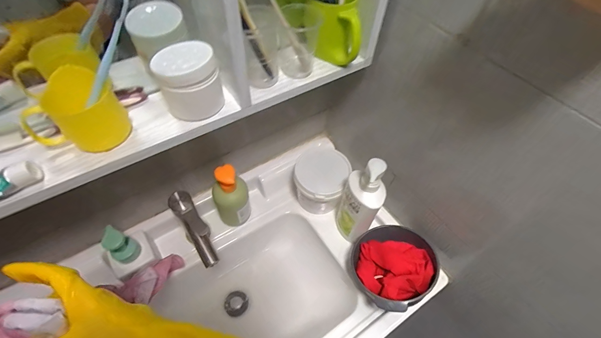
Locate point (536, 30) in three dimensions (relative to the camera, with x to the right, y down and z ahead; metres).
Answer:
(0.249, -0.147, 0.311)

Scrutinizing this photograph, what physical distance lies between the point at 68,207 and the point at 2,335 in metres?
0.308

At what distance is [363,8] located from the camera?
1.519 feet

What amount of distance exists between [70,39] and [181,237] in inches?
17.90

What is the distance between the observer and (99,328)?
257 mm

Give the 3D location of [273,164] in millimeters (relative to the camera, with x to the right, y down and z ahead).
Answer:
(-68, -12, 742)

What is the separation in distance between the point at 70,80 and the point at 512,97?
0.549m

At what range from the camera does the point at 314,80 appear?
48.4 cm

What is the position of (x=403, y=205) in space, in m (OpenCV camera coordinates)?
(0.228, 0.082, 0.652)

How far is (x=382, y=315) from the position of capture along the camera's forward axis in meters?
0.585

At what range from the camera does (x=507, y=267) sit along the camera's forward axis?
491 millimetres

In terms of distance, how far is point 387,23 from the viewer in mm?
475

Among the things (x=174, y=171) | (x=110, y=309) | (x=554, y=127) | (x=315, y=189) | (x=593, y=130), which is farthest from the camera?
(x=315, y=189)

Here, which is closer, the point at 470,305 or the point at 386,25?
the point at 386,25

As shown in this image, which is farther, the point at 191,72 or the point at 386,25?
the point at 386,25

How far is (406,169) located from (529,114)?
0.268m

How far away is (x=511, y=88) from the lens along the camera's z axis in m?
0.363

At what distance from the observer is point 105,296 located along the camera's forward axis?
28.0 centimetres

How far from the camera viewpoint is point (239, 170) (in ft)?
2.330

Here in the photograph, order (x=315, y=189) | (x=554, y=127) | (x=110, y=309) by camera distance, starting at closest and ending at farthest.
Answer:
1. (x=110, y=309)
2. (x=554, y=127)
3. (x=315, y=189)

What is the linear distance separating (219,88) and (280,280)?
551 mm

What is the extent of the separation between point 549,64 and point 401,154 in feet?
1.020

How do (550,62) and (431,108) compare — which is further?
(431,108)
